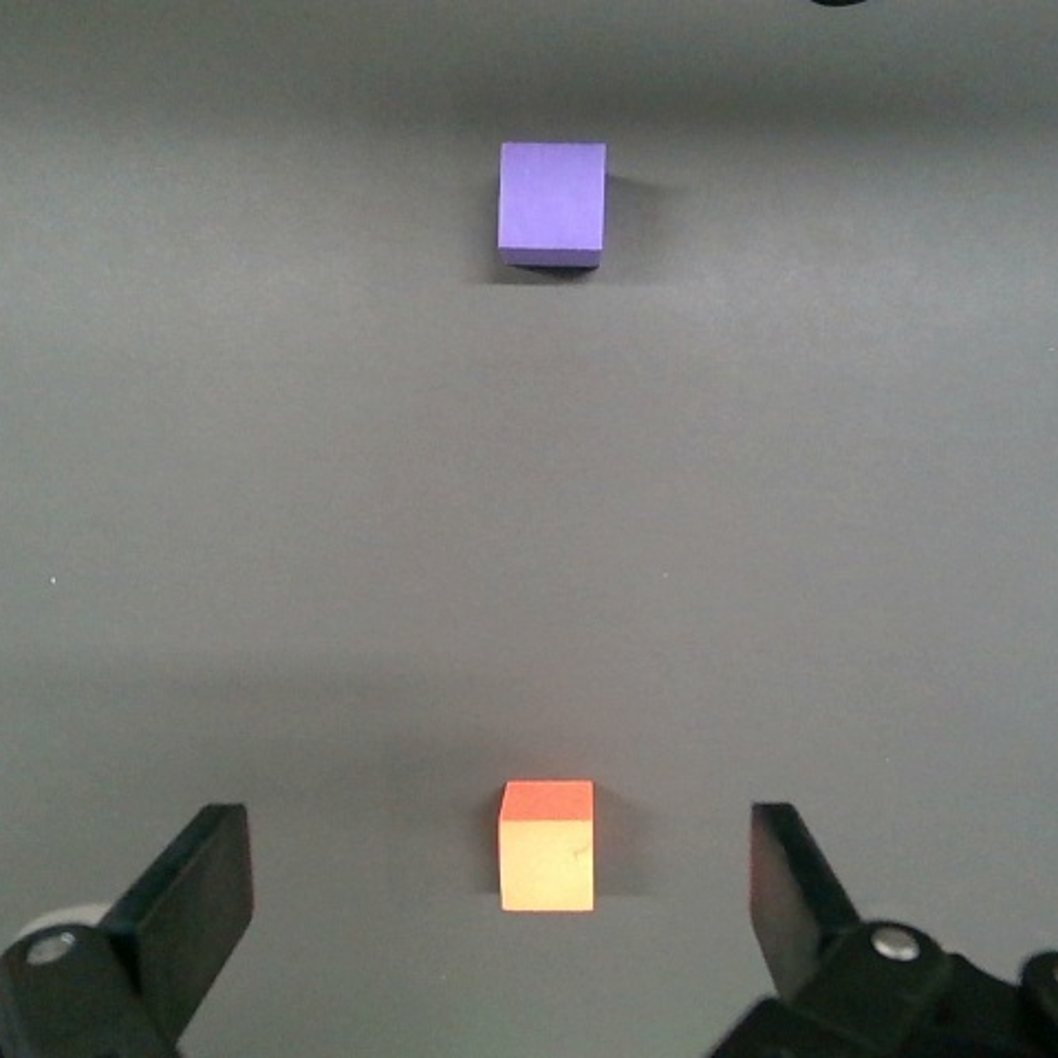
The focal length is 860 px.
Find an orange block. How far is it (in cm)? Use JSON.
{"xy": [547, 847], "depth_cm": 55.2}
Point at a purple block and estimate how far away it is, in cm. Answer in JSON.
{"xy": [554, 203], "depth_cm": 50.0}
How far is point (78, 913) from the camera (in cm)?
63.3
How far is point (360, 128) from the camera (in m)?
0.553
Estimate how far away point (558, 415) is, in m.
0.571
